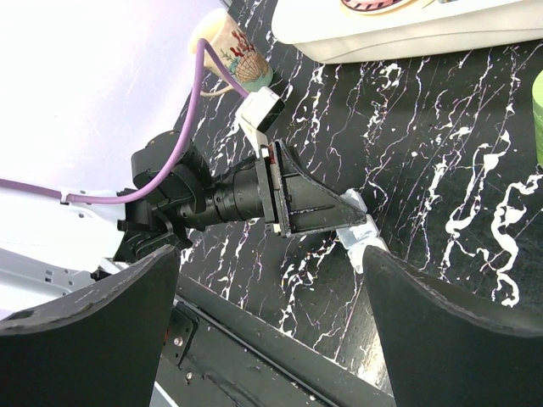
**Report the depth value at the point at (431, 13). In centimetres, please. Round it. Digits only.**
34

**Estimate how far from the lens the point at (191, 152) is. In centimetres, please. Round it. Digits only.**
32

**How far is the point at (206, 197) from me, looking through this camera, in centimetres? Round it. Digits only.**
36

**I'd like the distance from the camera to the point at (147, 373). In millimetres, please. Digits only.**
111

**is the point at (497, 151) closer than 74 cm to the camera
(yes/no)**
yes

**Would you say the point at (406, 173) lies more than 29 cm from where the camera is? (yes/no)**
yes

